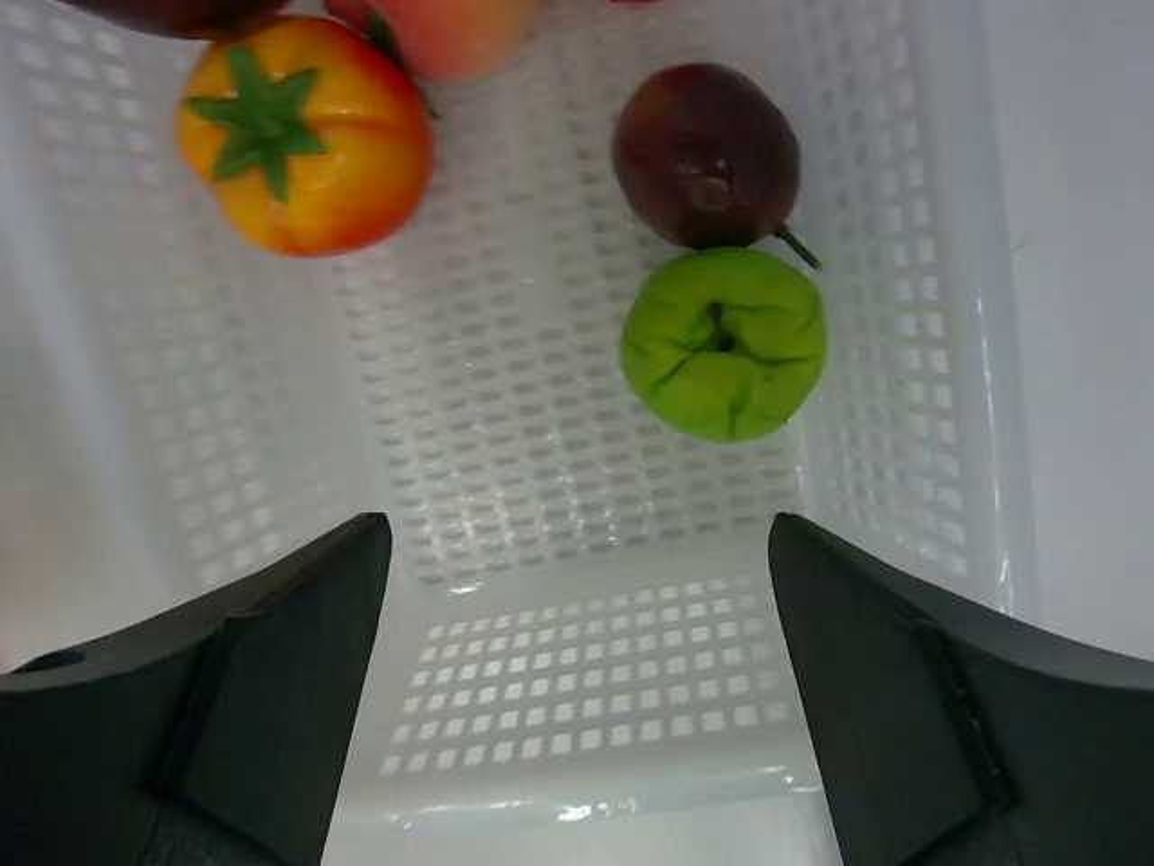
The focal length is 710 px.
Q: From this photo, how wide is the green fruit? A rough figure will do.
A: around 0.06m
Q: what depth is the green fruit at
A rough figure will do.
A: around 0.22m
